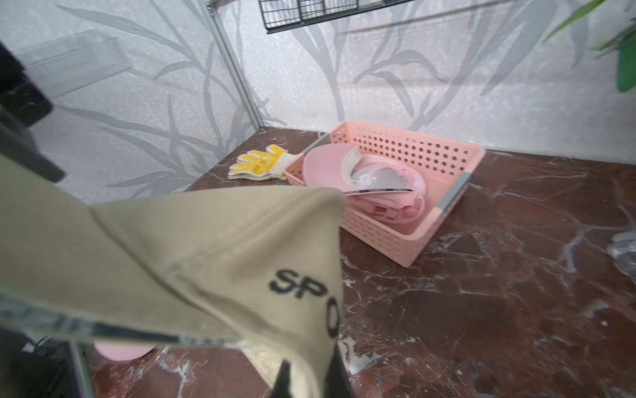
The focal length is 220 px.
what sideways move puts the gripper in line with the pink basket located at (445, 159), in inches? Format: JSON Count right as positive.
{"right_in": 9.4}
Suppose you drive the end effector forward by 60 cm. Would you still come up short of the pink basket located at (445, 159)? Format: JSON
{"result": false}
